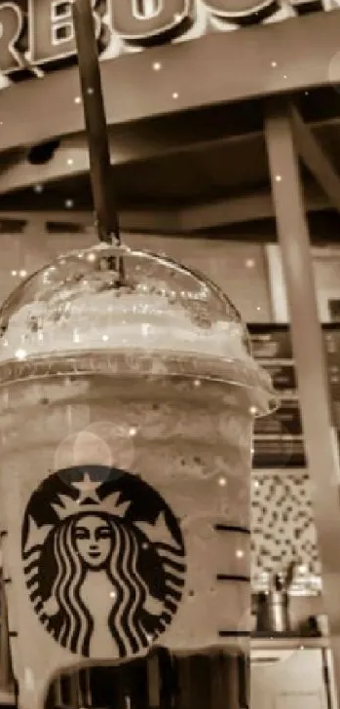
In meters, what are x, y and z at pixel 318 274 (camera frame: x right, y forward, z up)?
(0.71, 4.49, 0.38)

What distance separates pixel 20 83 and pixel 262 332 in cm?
195

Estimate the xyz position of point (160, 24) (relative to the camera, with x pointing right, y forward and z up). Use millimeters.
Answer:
(-29, 2786, 982)

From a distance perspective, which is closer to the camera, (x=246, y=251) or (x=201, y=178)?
(x=201, y=178)

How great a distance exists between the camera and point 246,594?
1.00 m

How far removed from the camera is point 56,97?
2829 millimetres

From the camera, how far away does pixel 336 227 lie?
380 cm

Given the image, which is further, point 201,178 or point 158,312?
point 201,178

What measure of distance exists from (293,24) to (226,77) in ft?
0.79

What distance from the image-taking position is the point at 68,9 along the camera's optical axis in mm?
3037

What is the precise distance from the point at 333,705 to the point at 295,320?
1.71 meters

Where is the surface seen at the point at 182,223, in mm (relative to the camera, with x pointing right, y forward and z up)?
(48, 3574, 499)

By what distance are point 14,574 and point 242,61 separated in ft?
6.56

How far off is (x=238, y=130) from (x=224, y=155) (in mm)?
236

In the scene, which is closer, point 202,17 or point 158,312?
point 158,312

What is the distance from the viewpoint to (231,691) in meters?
0.95

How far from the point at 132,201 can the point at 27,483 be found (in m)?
2.59

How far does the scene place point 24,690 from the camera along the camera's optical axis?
3.11 ft

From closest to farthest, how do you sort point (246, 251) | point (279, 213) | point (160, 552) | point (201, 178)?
point (160, 552) → point (279, 213) → point (201, 178) → point (246, 251)

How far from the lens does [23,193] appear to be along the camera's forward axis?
10.6ft

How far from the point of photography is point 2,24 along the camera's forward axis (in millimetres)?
3080

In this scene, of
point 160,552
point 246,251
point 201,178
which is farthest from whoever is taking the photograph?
point 246,251

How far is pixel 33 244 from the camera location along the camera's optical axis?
4.51 m
